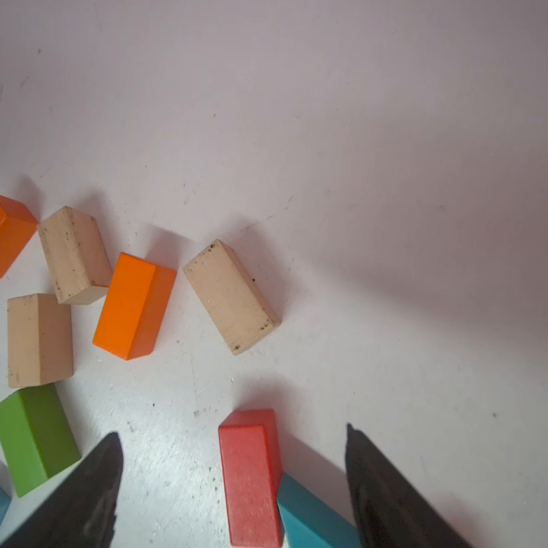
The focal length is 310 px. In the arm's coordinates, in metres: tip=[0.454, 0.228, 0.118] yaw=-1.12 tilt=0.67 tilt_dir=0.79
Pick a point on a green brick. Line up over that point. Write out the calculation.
Green brick: pixel (36, 438)
Going straight down, the gripper lands at: (282, 386)
Offset right in the picture ≈ -0.169 m
Offset up in the picture ≈ -0.038 m
Picture right, in the arm's axes = (cos(yaw), sin(yaw)) = (cos(-1.12), sin(-1.12)) = (0.436, -0.900)
Picture up, in the arm's axes = (-sin(yaw), cos(yaw)) = (0.900, 0.436)
Move = offset right * picture right + offset up * picture up = -0.169 * (0.436, -0.900) + (-0.038) * (0.900, 0.436) = (-0.108, 0.136) m
New position = tip + move = (0.454, 0.228) + (-0.108, 0.136) = (0.346, 0.364) m
Distance to move = sqrt((-0.108)^2 + 0.136^2) = 0.174 m
Lined up before the move (within 0.02 m)? 0.174 >= 0.02, so no
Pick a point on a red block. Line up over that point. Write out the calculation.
Red block: pixel (246, 432)
Going straight down, the gripper lands at: (282, 386)
Offset right in the picture ≈ -0.016 m
Offset up in the picture ≈ -0.019 m
Picture right, in the arm's axes = (cos(yaw), sin(yaw)) = (cos(-1.12), sin(-1.12)) = (0.436, -0.900)
Picture up, in the arm's axes = (-sin(yaw), cos(yaw)) = (0.900, 0.436)
Move = offset right * picture right + offset up * picture up = -0.016 * (0.436, -0.900) + (-0.019) * (0.900, 0.436) = (-0.024, 0.006) m
New position = tip + move = (0.454, 0.228) + (-0.024, 0.006) = (0.430, 0.234) m
Distance to move = sqrt((-0.024)^2 + 0.006^2) = 0.025 m
Lined up before the move (within 0.02 m)? 0.025 >= 0.02, so no
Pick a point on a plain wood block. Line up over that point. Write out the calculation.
Plain wood block: pixel (225, 288)
Going straight down, the gripper lands at: (282, 386)
Offset right in the picture ≈ -0.030 m
Offset up in the picture ≈ 0.056 m
Picture right, in the arm's axes = (cos(yaw), sin(yaw)) = (cos(-1.12), sin(-1.12)) = (0.436, -0.900)
Picture up, in the arm's axes = (-sin(yaw), cos(yaw)) = (0.900, 0.436)
Move = offset right * picture right + offset up * picture up = -0.030 * (0.436, -0.900) + 0.056 * (0.900, 0.436) = (0.037, 0.051) m
New position = tip + move = (0.454, 0.228) + (0.037, 0.051) = (0.491, 0.279) m
Distance to move = sqrt(0.037^2 + 0.051^2) = 0.063 m
Lined up before the move (within 0.02 m)? 0.063 >= 0.02, so no
